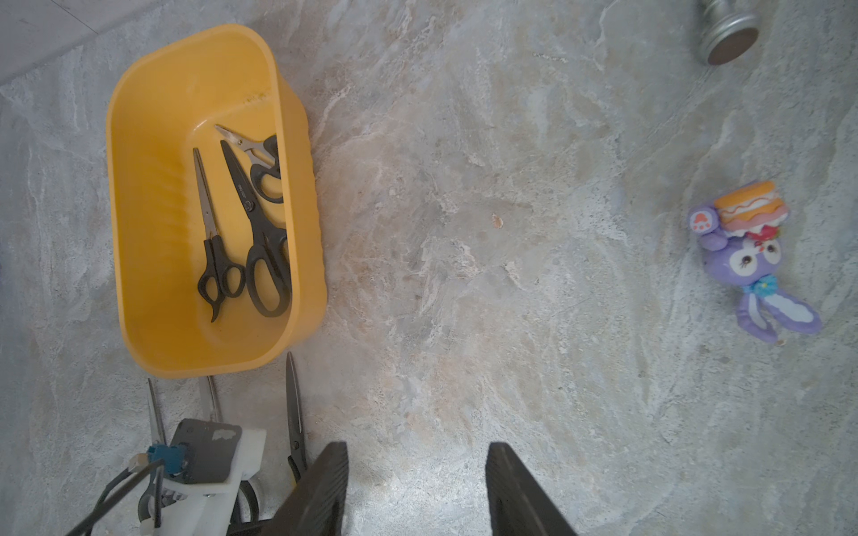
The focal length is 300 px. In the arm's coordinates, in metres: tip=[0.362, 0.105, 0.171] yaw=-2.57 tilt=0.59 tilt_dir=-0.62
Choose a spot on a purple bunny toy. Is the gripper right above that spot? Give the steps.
Purple bunny toy: pixel (752, 259)
Going straight down, the gripper lands at: (463, 366)
Offset right in the image ≈ 0.179 m
Offset up in the image ≈ 0.074 m
Image right, in the arm's axes = (cos(yaw), sin(yaw)) = (cos(-2.57), sin(-2.57)) = (-0.841, -0.541)
Image up, in the arm's axes = (-sin(yaw), cos(yaw)) = (0.541, -0.841)
Move = offset right × image right + offset up × image up = 0.179 × (-0.841, -0.541) + 0.074 × (0.541, -0.841) = (-0.111, -0.159) m
New position = tip + move = (0.362, 0.105) + (-0.111, -0.159) = (0.251, -0.054) m
Distance to move = √((-0.111)² + (-0.159)²) = 0.194 m
Lined up (within 0.02 m)? 0.194 ≥ 0.02, so no
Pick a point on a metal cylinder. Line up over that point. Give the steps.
Metal cylinder: pixel (729, 32)
Going straight down, the gripper lands at: (463, 366)
Offset right in the image ≈ 0.171 m
Offset up in the image ≈ 0.211 m
Image right, in the arm's axes = (cos(yaw), sin(yaw)) = (cos(-2.57), sin(-2.57)) = (-0.841, -0.541)
Image up, in the arm's axes = (-sin(yaw), cos(yaw)) = (0.541, -0.841)
Move = offset right × image right + offset up × image up = 0.171 × (-0.841, -0.541) + 0.211 × (0.541, -0.841) = (-0.030, -0.270) m
New position = tip + move = (0.362, 0.105) + (-0.030, -0.270) = (0.332, -0.165) m
Distance to move = √((-0.030)² + (-0.270)²) = 0.272 m
Lined up before the move (within 0.02 m)? 0.272 ≥ 0.02, so no
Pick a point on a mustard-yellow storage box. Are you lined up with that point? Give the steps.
Mustard-yellow storage box: pixel (139, 232)
Going straight down, the gripper lands at: (463, 366)
Offset right in the image ≈ -0.278 m
Offset up in the image ≈ 0.104 m
Image right, in the arm's axes = (cos(yaw), sin(yaw)) = (cos(-2.57), sin(-2.57)) = (-0.841, -0.541)
Image up, in the arm's axes = (-sin(yaw), cos(yaw)) = (0.541, -0.841)
Move = offset right × image right + offset up × image up = -0.278 × (-0.841, -0.541) + 0.104 × (0.541, -0.841) = (0.290, 0.063) m
New position = tip + move = (0.362, 0.105) + (0.290, 0.063) = (0.652, 0.168) m
Distance to move = √(0.290² + 0.063²) = 0.297 m
Lined up (within 0.02 m)? 0.297 ≥ 0.02, so no
